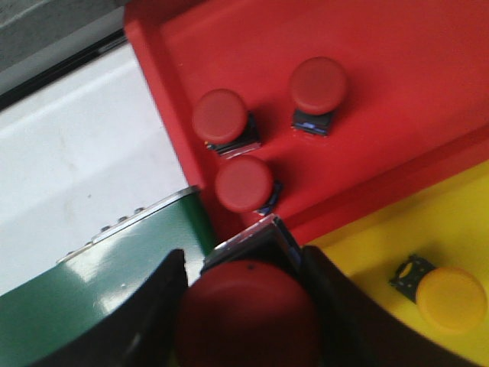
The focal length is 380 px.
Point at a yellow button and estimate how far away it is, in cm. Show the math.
Position in the image: (451, 296)
Edge pixels: (451, 267), (451, 333)
Size in the image = 333 - 267 = 66 px
True size ~ 3.7 cm
Depth = focal length * true size / size in the image = 380 * 3.7 / 66 = 21.3 cm
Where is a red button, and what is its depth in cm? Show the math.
Position in the image: (318, 80)
Edge pixels: (313, 58), (324, 113)
Size in the image = sqrt((324 - 313)**2 + (113 - 58)**2) = 56 px
True size ~ 3.8 cm
Depth = focal length * true size / size in the image = 380 * 3.8 / 56 = 25.8 cm
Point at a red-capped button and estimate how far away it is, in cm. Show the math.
Position in the image: (245, 179)
Edge pixels: (215, 184), (272, 184)
Size in the image = 272 - 215 = 57 px
True size ~ 3.7 cm
Depth = focal length * true size / size in the image = 380 * 3.7 / 57 = 24.7 cm
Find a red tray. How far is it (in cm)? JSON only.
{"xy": [409, 128], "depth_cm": 30.5}
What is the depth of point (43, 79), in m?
0.366
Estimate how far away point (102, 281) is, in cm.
26.4
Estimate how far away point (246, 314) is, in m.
0.088
